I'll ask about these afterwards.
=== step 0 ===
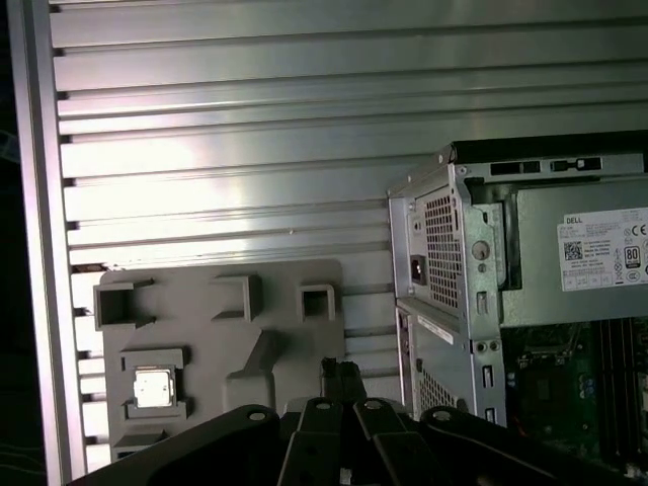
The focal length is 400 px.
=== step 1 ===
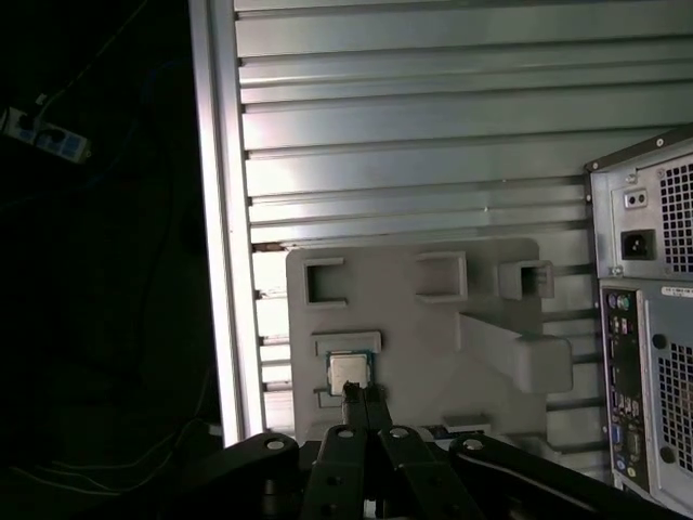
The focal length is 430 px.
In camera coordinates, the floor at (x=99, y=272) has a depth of 117.4 cm.
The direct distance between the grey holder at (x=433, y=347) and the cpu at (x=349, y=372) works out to 7.6 cm.
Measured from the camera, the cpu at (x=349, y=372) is 35.1 cm away.
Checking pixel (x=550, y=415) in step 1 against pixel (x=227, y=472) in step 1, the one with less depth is pixel (x=227, y=472) in step 1.
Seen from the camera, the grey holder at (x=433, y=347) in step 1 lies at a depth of 36.7 cm.
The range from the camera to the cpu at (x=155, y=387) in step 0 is 35.1 cm.
